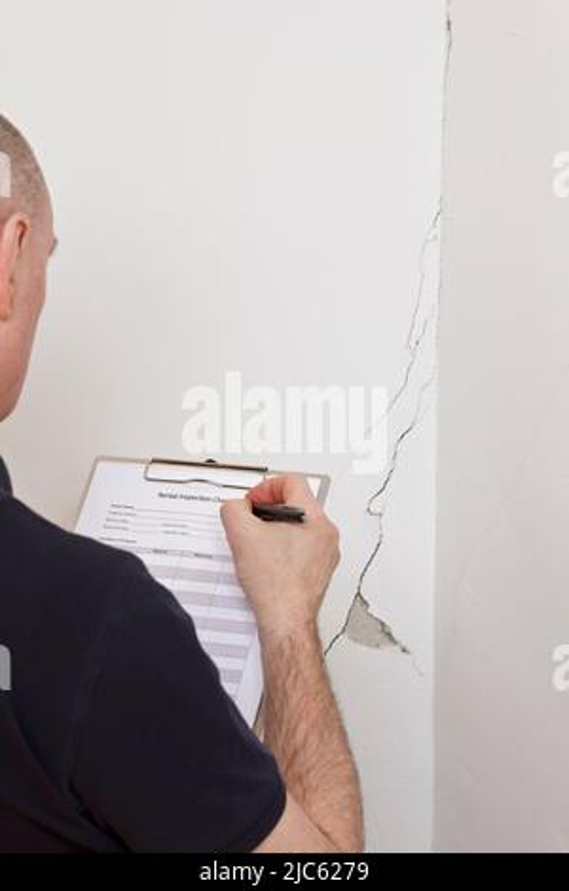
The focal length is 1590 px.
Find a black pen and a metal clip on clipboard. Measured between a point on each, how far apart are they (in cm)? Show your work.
Black pen: pixel (279, 512), depth ~ 142.2 cm
Metal clip on clipboard: pixel (196, 478), depth ~ 150.2 cm
Gap in the image plane ~ 8.4 cm
Depth gap = 150.2 - 142.2 = 8.0 cm
Distance = sqrt(gap in the image plane**2 + depth gap**2) = sqrt(8.4**2 + 8.0**2) = 11.6 cm
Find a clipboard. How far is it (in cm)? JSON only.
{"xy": [188, 548], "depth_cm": 146.4}
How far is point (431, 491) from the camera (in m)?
1.688
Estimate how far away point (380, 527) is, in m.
1.687
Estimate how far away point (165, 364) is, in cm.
169.6
